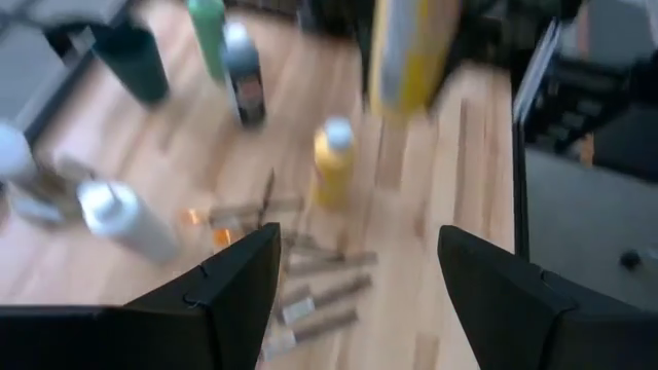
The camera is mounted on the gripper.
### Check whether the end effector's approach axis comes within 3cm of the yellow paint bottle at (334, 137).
yes

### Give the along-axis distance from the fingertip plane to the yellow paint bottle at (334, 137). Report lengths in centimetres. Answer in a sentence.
In the gripper's forward direction, the gap from the tips to the yellow paint bottle at (334, 137) measures 25.2cm.

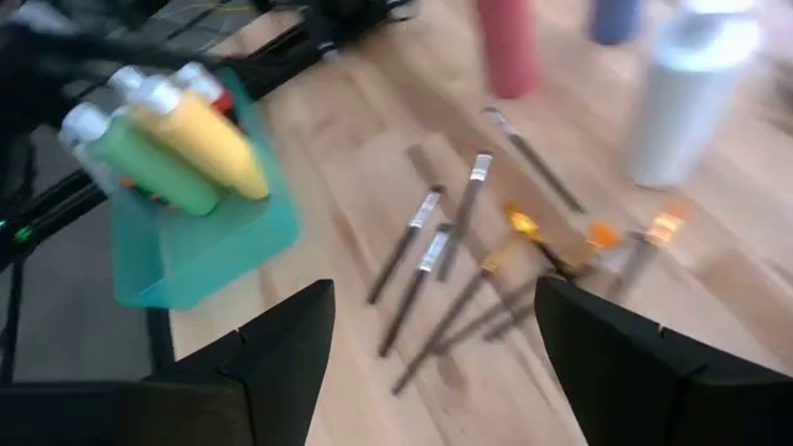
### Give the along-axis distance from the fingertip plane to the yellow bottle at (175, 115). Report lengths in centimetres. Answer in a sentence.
In the gripper's forward direction, the gap from the tips to the yellow bottle at (175, 115) measures 27.6cm.

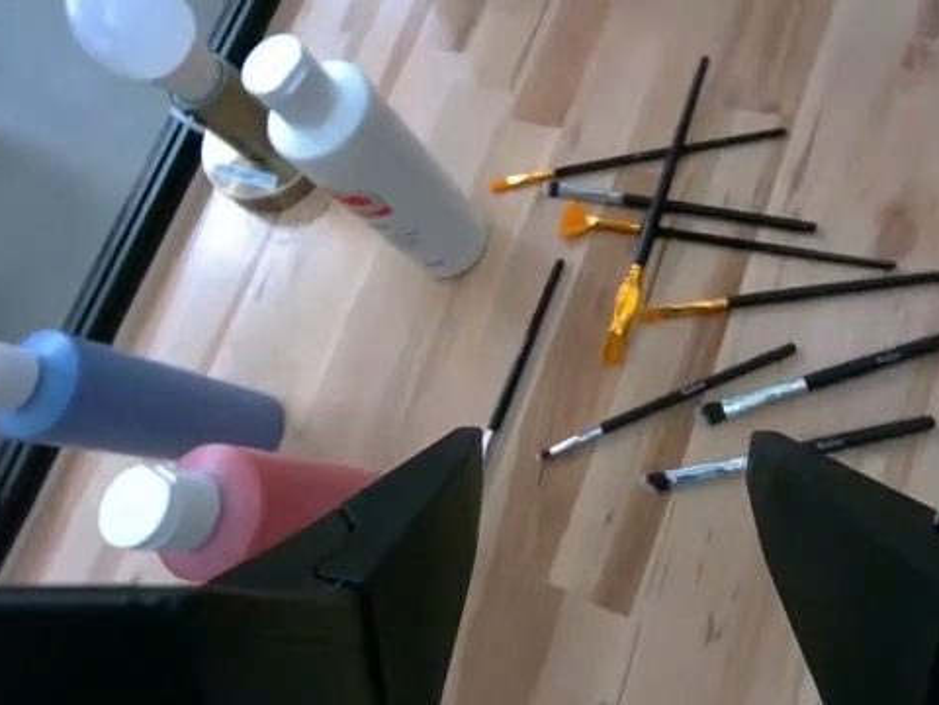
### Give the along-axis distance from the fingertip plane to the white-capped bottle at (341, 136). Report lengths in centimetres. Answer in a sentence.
In the gripper's forward direction, the gap from the tips to the white-capped bottle at (341, 136) measures 17.8cm.

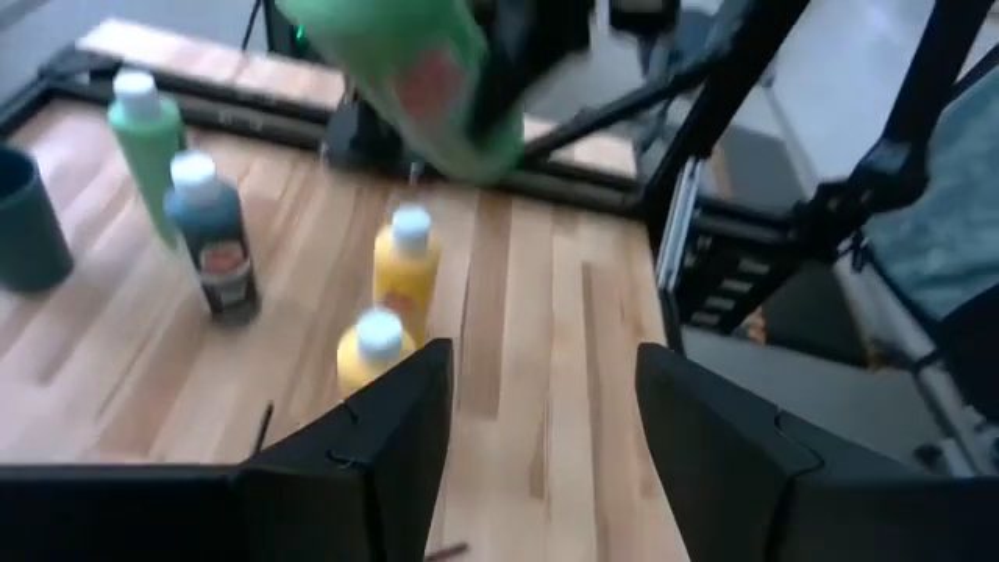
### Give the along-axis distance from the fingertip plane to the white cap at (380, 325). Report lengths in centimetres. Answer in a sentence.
In the gripper's forward direction, the gap from the tips to the white cap at (380, 325) measures 17.6cm.

